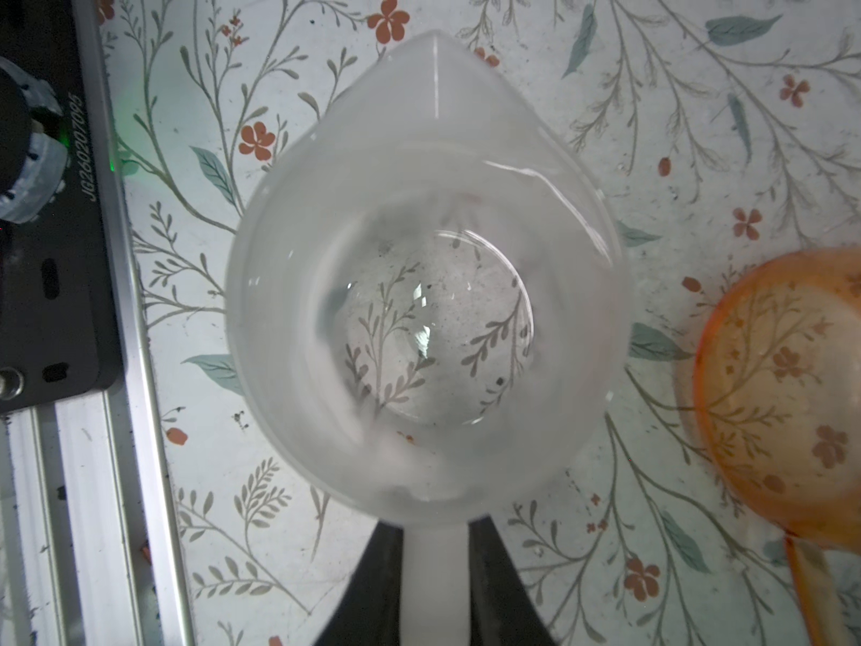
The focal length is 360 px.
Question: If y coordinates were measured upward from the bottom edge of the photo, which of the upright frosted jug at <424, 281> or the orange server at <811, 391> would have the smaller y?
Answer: The orange server

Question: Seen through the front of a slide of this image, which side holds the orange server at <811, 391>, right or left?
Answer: Right

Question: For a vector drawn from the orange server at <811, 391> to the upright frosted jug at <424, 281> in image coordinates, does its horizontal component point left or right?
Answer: Left

